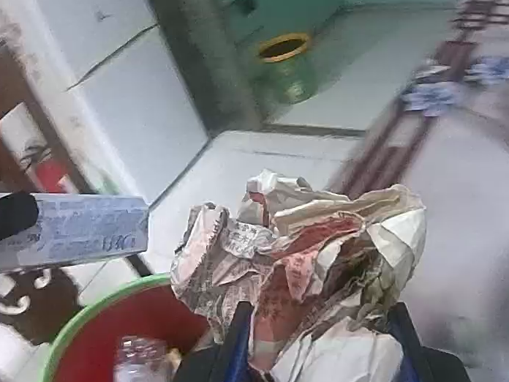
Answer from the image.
Compared with the paper wad, is the green bucket at (x=287, y=68) farther from the camera or closer to it?
Options: farther | closer
=> farther
Is the green bucket at (x=287, y=68) narrow enough for a 10 centimeters grip?
Options: Yes | No
=> No
Is the green bucket at (x=287, y=68) located up or down from the paper wad, as seen in the picture?
Options: down | up
=> up
